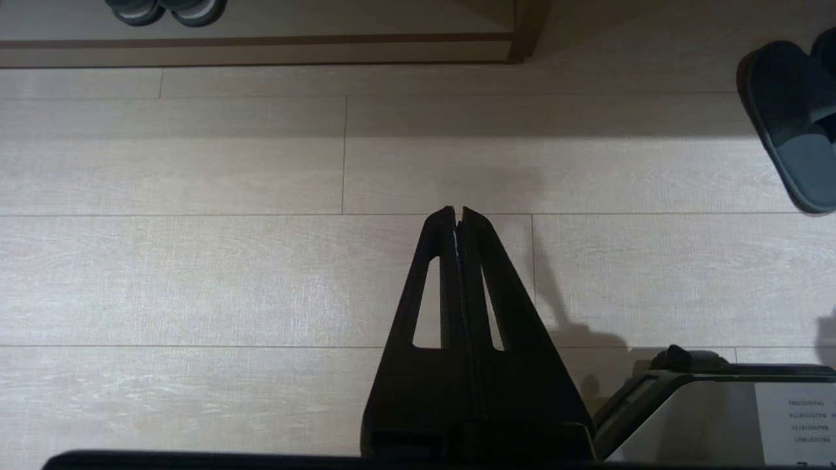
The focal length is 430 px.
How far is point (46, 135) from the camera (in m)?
0.682
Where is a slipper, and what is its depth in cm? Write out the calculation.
Location: (787, 95)
Endpoints: (788, 42), (788, 191)
Size in pixels = 191 - 42 = 149 px
Actual size: about 22.8 cm
Distance = focal length * actual size / size in pixels = 430 * 22.8 / 149 = 65.8 cm
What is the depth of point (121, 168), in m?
0.670
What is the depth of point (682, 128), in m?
0.658
